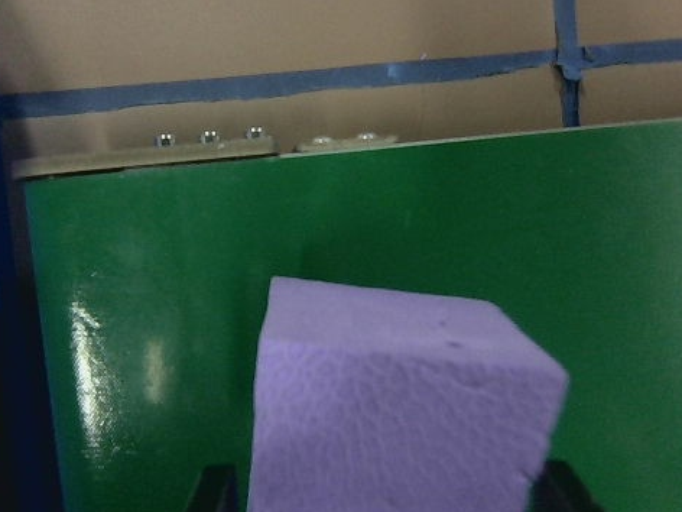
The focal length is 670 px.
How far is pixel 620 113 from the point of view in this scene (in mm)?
292

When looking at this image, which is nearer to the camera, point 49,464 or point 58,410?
point 58,410

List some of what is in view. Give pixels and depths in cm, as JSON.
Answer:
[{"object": "block", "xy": [390, 443], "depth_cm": 13.5}]

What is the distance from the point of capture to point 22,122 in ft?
0.86

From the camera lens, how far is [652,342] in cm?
22.3

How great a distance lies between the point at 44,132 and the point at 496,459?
217 mm

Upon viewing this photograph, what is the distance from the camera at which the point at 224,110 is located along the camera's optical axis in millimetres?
272

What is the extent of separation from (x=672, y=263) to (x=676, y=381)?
39 mm

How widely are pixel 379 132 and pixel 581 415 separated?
0.14 m

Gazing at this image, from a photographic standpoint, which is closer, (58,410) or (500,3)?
(58,410)

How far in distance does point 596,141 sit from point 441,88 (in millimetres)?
83

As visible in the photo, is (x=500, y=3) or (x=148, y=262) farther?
(x=500, y=3)

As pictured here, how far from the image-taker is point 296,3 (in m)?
0.27

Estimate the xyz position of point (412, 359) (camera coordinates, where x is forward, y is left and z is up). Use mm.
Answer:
(133, -14, -21)

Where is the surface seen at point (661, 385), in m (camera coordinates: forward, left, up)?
(0.223, -0.106, -0.043)

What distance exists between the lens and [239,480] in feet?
0.68

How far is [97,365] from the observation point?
20.2 centimetres

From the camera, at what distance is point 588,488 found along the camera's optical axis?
220 millimetres
